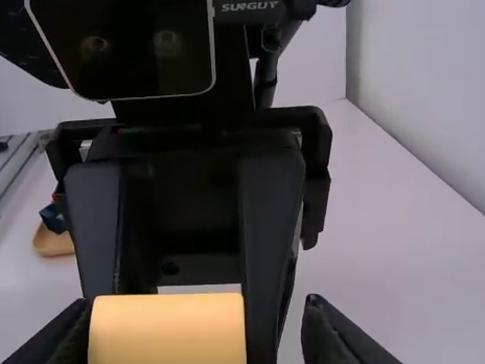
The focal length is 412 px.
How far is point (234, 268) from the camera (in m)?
0.160
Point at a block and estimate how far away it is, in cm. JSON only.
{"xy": [169, 358], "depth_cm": 7.8}
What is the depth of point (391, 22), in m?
0.685
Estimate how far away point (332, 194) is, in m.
0.573
